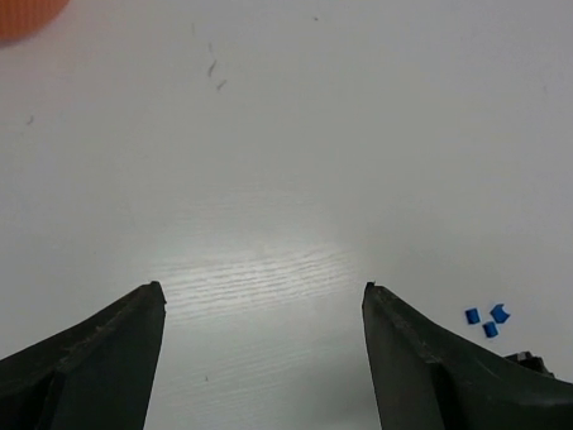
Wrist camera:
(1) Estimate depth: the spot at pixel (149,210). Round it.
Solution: 41cm.
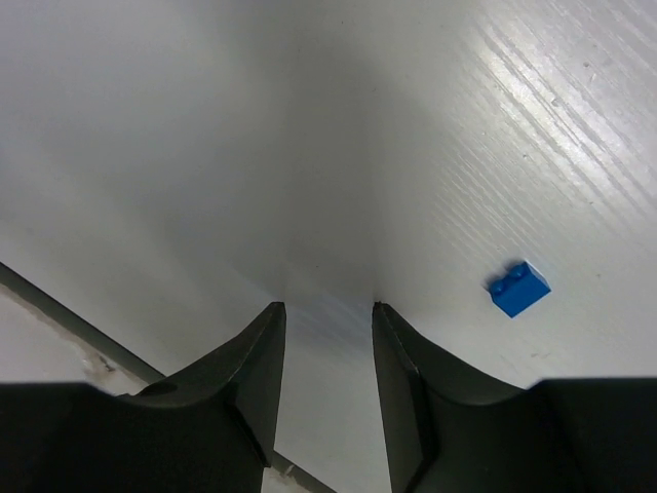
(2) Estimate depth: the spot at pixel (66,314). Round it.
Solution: 18cm.
